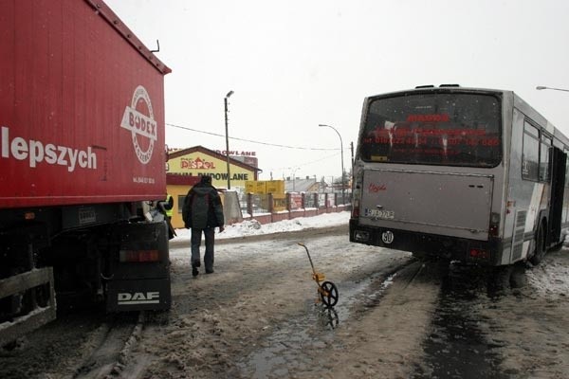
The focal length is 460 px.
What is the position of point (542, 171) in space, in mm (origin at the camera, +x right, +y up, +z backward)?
(4820, 327, -8500)

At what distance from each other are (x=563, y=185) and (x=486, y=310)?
20.6 ft

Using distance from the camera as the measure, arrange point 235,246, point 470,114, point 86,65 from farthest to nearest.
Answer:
point 235,246, point 470,114, point 86,65

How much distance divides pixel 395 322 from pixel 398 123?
11.6 ft

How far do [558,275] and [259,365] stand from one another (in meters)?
6.43

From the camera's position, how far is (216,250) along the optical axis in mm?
11312

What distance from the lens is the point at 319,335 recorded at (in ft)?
14.9

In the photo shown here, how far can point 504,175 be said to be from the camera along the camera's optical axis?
6309 millimetres

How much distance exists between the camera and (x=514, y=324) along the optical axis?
492cm

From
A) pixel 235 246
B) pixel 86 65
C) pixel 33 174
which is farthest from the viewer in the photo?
pixel 235 246

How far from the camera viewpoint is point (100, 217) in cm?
452

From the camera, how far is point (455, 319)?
205 inches

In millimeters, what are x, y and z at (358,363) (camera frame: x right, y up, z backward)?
(613, -1433, -3754)

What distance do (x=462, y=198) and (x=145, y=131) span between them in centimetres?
445

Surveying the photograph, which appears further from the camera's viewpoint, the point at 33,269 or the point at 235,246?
the point at 235,246

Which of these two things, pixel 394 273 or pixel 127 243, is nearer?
pixel 127 243

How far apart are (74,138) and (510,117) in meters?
5.65

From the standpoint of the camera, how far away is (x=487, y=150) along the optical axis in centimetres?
648

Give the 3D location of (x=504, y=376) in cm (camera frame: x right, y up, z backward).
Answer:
(171, -146, -354)

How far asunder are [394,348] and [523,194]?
4.41m

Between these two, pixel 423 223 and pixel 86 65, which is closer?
pixel 86 65

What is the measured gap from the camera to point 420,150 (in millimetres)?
7086

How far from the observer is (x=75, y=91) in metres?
3.60
